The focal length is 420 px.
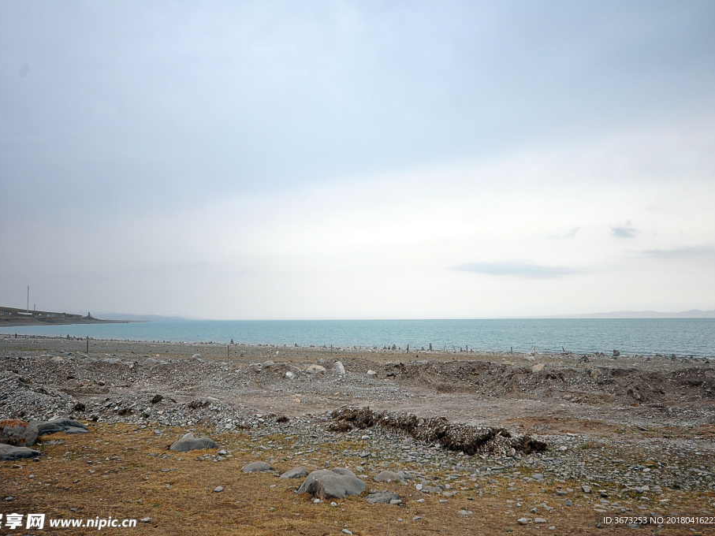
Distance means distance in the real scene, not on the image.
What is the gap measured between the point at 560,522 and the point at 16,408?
23255 mm

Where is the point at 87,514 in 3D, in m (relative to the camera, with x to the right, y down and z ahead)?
(-6.16, 5.64, 9.93)

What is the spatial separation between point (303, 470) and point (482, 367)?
2499cm

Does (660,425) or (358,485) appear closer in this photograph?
(358,485)

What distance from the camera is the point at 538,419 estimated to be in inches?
786

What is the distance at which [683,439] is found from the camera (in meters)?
15.8

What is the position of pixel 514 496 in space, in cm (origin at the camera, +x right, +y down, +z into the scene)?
(418, 608, 1110)

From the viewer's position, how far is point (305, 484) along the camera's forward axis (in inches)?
452

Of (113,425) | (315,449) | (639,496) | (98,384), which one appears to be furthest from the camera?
(98,384)

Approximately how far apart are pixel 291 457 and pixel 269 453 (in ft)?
3.31

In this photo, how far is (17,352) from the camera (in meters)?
55.4

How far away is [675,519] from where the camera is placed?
9292 millimetres

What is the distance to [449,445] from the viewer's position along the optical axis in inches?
611

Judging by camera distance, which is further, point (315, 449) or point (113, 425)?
point (113, 425)

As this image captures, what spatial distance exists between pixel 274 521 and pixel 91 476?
6.58 m

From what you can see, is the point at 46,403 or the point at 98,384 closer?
the point at 46,403

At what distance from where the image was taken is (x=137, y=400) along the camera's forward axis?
22293mm

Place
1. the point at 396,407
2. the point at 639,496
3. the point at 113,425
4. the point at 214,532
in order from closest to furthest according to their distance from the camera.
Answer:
the point at 214,532 < the point at 639,496 < the point at 113,425 < the point at 396,407

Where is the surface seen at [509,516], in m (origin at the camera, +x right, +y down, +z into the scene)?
(3.58, 5.85, 9.81)

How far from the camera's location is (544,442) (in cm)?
1504

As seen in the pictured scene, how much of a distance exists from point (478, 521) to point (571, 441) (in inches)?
317

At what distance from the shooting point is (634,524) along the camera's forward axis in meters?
9.15

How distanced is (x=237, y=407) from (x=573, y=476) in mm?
15597
